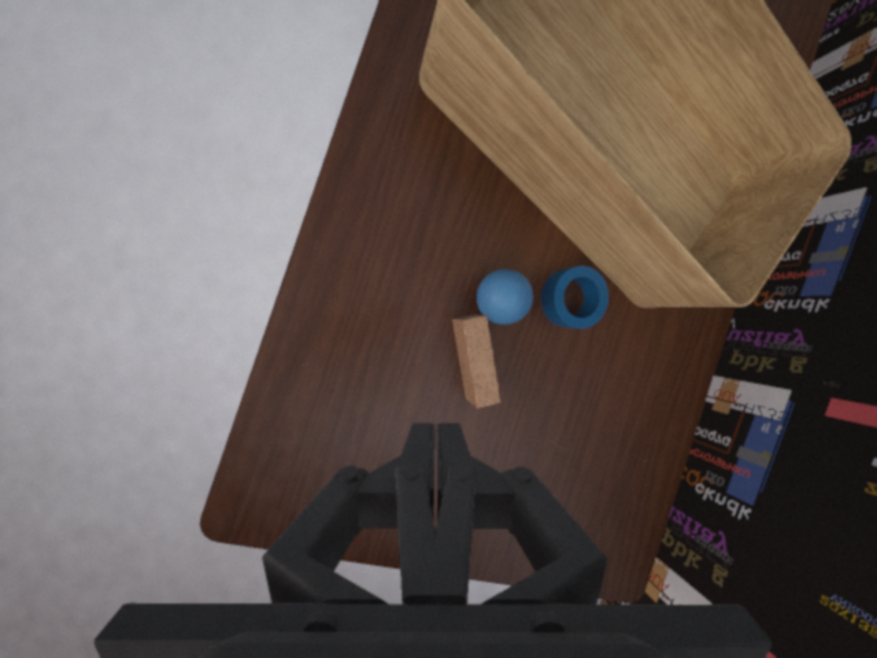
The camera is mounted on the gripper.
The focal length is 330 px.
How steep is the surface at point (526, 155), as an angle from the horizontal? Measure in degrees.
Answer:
90 deg.
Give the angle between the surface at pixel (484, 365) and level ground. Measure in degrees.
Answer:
0 deg.
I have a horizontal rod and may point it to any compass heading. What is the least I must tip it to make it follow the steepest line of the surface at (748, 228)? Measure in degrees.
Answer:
90 deg.
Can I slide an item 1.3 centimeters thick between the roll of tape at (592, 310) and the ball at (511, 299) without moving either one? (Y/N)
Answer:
Y.
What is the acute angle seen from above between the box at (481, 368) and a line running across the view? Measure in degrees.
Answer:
80 deg.
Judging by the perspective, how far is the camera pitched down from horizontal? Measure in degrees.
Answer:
76 deg.
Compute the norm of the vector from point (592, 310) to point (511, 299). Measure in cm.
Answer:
8.5 centimeters.
